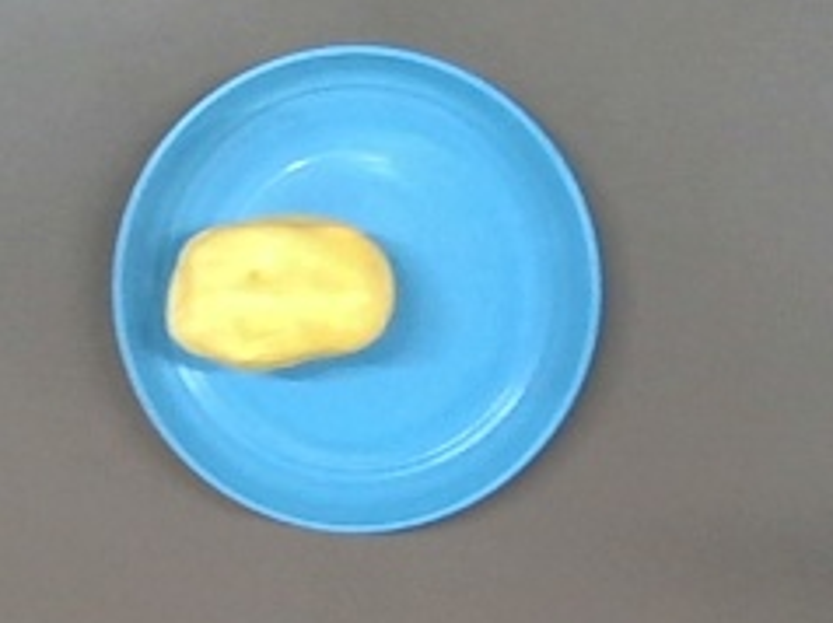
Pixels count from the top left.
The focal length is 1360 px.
1. Someone mistakenly called the smaller of these two the bigger one. Which did they call bigger, the potato or the plate seen at (386, 141)?
a: the potato
b: the plate
a: the potato
2. Would making a life-size cutout of the potato as large as the plate seen at (386, 141) really is require scaling it up?
a: yes
b: no
a: yes
3. Where should a highlight box go to cover the potato, right or left?
a: left
b: right
a: left
4. With sorted(objs, key=lambda o: -o.x), would the potato appear after or before a detection at the image's centre column?
a: after
b: before
a: after
